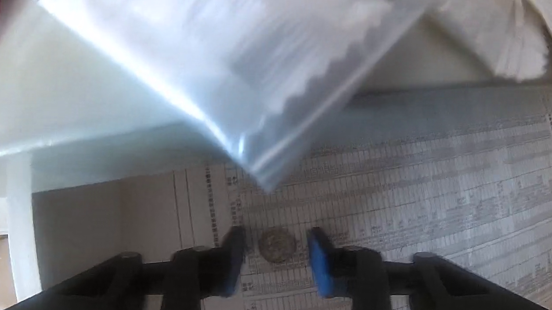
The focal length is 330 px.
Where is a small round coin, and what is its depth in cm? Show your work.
Pixel: (276, 244)
Edge pixels: (258, 245), (295, 245)
Apparent size = 295 − 258 = 37 px
Actual size ≈ 2.1 cm
Depth = focal length × actual size / apparent size = 330 × 2.1 / 37 = 18.7 cm
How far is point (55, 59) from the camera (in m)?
0.061
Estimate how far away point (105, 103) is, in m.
0.060
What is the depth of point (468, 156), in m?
0.204
